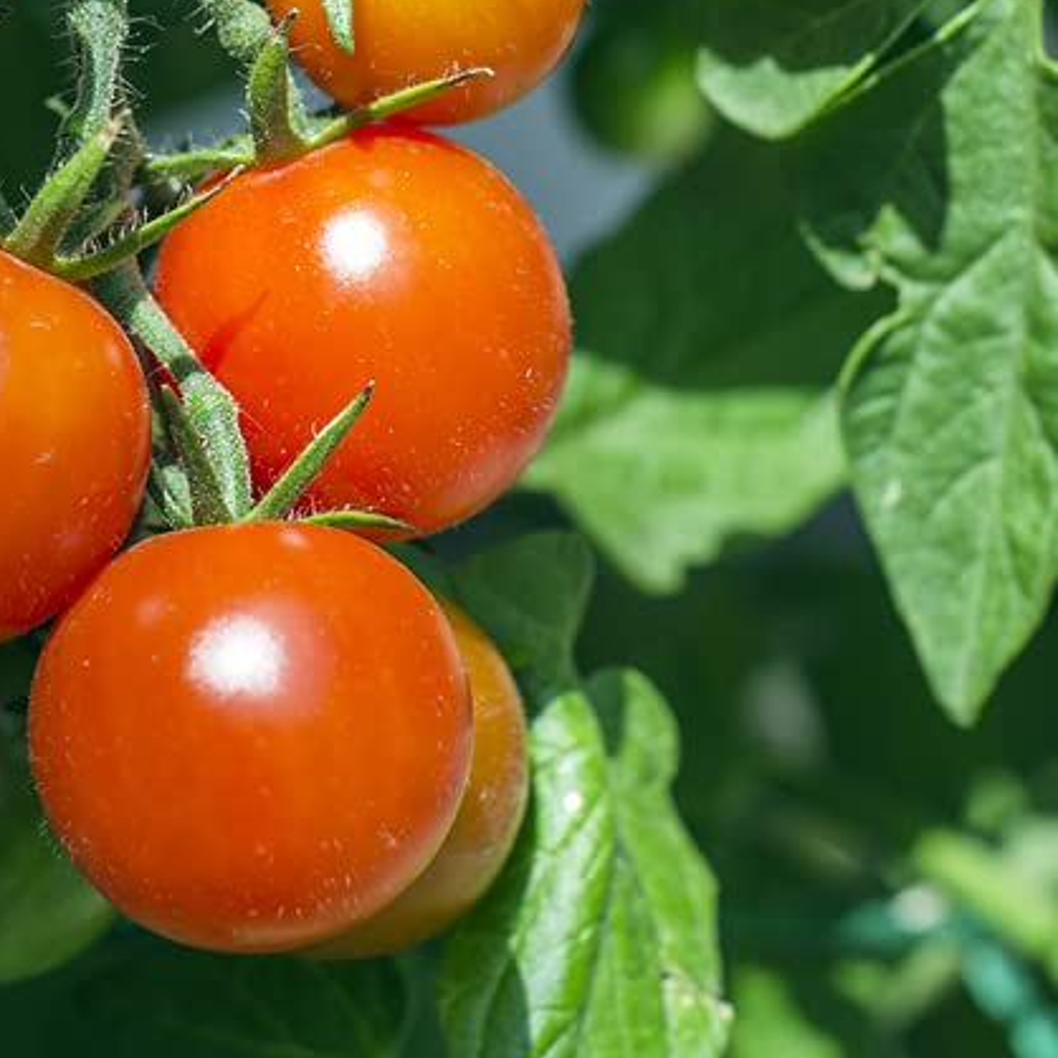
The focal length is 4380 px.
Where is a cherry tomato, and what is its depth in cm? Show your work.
Location: (251, 735)
Edges: (39, 780), (464, 684)
Size in pixels = √((464 - 39)² + (780 - 684)²) = 436 px
Actual size ≈ 2.8 cm
Depth = focal length × actual size / size in pixels = 4380 × 2.8 / 436 = 28.1 cm
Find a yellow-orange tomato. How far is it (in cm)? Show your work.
Location: (472, 816)
Edges: (406, 950), (510, 672)
Size in pixels = √((510 - 406)² + (950 - 672)²) = 297 px
Actual size ≈ 2.1 cm
Depth = focal length × actual size / size in pixels = 4380 × 2.1 / 297 = 31.0 cm
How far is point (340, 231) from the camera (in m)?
0.291
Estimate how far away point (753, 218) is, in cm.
38.9
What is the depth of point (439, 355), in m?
0.292
